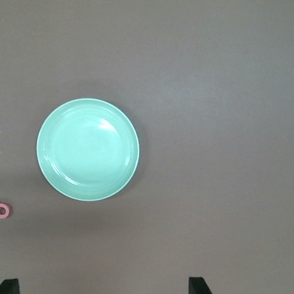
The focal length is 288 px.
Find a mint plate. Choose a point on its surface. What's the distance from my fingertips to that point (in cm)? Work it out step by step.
Where the fingertips would meet: at (104, 283), depth ≈ 16.4 cm
Mint plate: at (88, 150), depth ≈ 57.3 cm
Forward = object depth - fingertip depth = 57.3 - 16.4 = 40.9 cm
Right of the fingertips ≈ -5.8 cm
Down from the fingertips ≈ -11.6 cm
Total distance = sqrt(forward^2 + right^2 + down^2) = sqrt(40.9^2 + (-5.8)^2 + (-11.6)^2) = 42.9 cm
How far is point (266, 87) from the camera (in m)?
0.547
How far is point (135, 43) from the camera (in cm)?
54.1
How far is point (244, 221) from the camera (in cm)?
59.4
